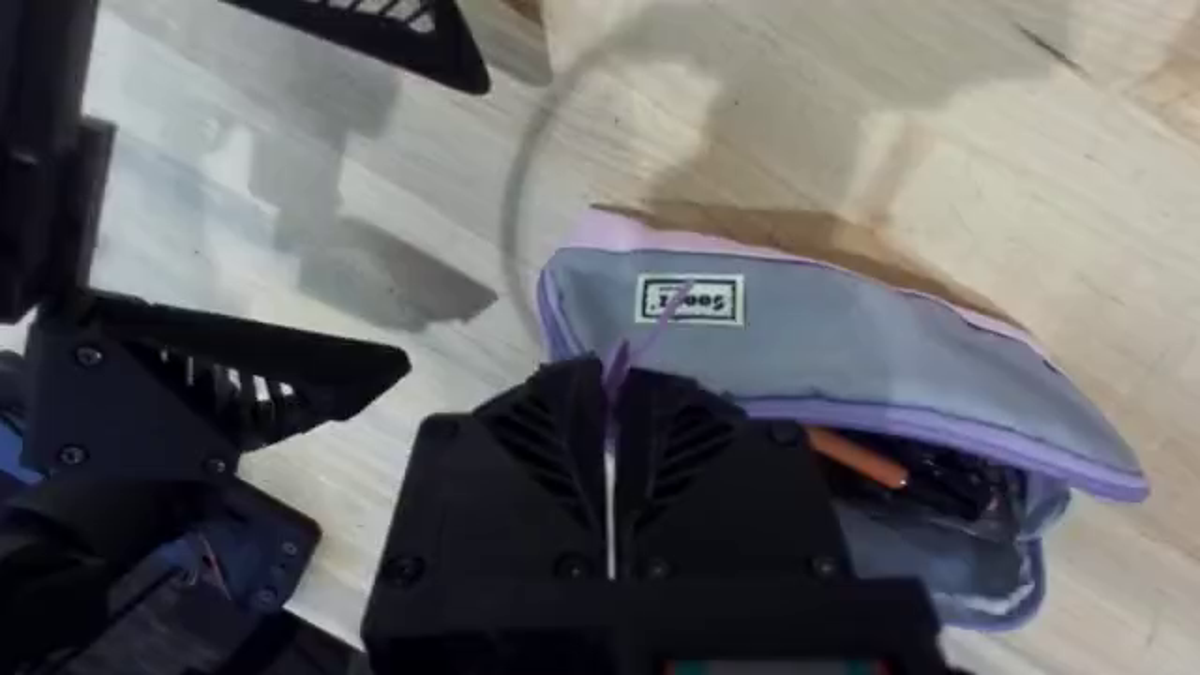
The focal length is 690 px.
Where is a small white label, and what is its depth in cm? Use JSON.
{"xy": [715, 302], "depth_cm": 24.7}
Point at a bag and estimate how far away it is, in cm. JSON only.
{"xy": [839, 353], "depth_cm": 23.1}
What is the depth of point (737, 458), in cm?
13.7
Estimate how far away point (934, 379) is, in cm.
22.1
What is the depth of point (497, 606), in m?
0.098
